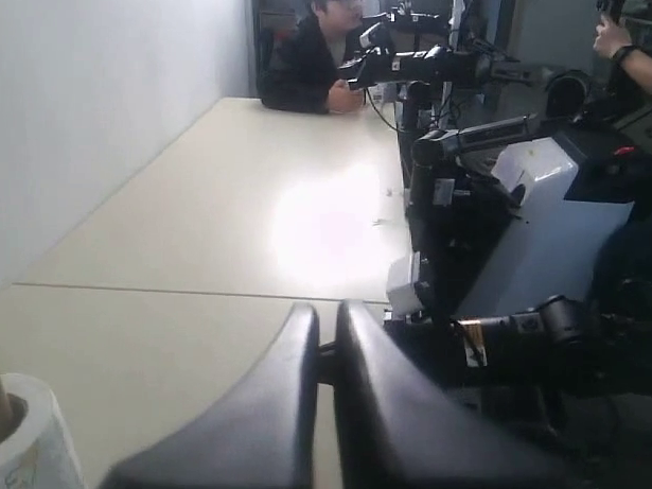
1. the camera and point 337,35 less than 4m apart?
Yes
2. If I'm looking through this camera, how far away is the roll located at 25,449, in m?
0.296m
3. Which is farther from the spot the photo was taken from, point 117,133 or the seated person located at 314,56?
The seated person located at 314,56
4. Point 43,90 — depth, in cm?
94.4cm
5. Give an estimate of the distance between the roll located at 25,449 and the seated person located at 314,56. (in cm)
183.0cm
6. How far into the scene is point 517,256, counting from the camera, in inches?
51.3in
